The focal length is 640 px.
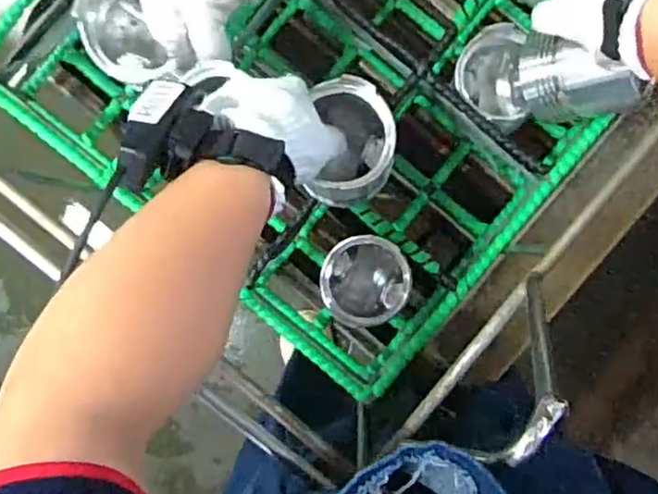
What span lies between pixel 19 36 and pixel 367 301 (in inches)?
16.64

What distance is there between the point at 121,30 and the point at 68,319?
1.019ft

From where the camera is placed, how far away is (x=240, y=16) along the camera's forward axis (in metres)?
0.578

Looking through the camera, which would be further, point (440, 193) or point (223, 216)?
point (440, 193)

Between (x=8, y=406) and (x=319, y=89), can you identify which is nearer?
(x=8, y=406)

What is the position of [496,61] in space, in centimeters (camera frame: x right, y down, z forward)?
(16.8, -18.5, 64.1)

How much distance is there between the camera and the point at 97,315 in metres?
0.319

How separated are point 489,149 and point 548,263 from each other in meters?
0.259

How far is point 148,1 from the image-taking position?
491mm

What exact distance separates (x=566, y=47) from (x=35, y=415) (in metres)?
0.463

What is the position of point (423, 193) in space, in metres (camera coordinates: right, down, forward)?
(0.099, -0.055, 0.665)

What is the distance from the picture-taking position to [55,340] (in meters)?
0.309

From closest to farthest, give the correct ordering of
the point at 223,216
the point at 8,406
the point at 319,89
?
1. the point at 8,406
2. the point at 223,216
3. the point at 319,89

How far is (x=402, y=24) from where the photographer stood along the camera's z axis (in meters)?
0.670

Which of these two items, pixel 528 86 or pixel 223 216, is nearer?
pixel 223 216

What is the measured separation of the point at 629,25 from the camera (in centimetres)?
39.7

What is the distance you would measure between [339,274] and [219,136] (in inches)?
10.02

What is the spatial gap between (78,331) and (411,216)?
1.352ft

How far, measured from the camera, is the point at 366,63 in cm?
67.7

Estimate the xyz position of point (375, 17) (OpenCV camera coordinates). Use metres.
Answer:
(0.048, -0.236, 0.669)

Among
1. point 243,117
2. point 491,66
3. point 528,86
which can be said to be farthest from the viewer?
point 491,66

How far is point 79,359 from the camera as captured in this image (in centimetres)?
30.7

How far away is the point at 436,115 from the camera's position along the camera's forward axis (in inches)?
26.66
